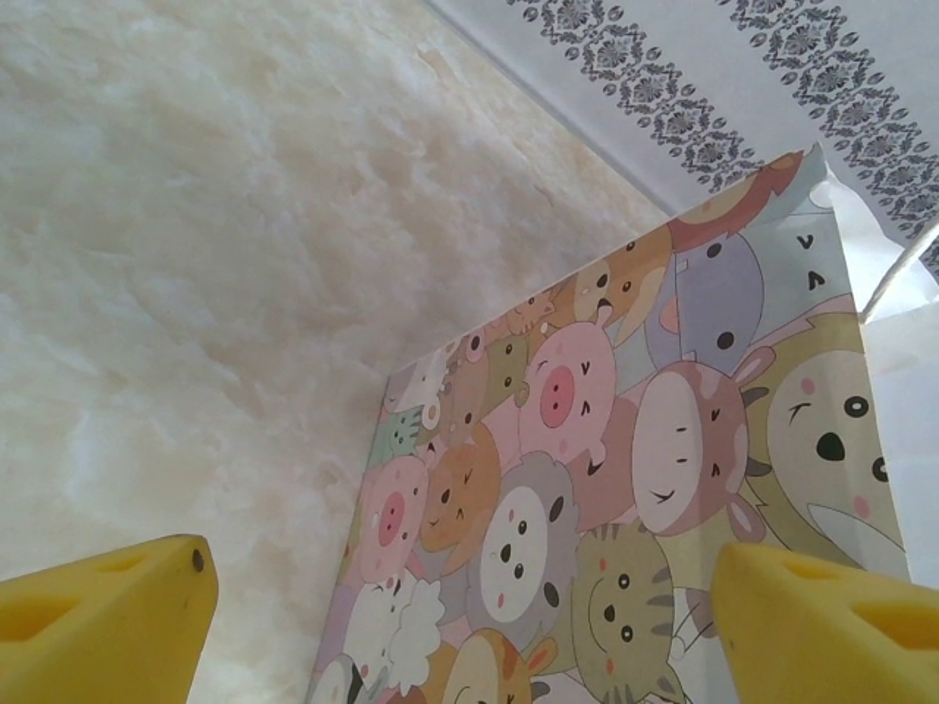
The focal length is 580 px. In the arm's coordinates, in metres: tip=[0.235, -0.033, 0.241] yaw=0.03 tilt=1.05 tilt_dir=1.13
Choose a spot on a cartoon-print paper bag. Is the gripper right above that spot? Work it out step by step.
Cartoon-print paper bag: at (663, 409)
Where the gripper would land: (141, 594)
Gap right in the picture ≈ 0.098 m
Gap up in the picture ≈ 0.054 m
Picture right, in the arm's axes = (cos(yaw), sin(yaw)) = (cos(0.03), sin(0.03)) = (1.000, 0.030)
Picture up, in the arm's axes = (-sin(yaw), cos(yaw)) = (-0.030, 1.000)
Move = gap right × picture right + gap up × picture up = 0.098 × (1.000, 0.030) + 0.054 × (-0.030, 1.000) = (0.096, 0.057) m
Goal = tip + move = (0.235, -0.033) + (0.096, 0.057) = (0.331, 0.024) m
Distance to move = √(0.096² + 0.057²) = 0.112 m
Lined up (within 0.02 m)? 0.112 ≥ 0.02, so no
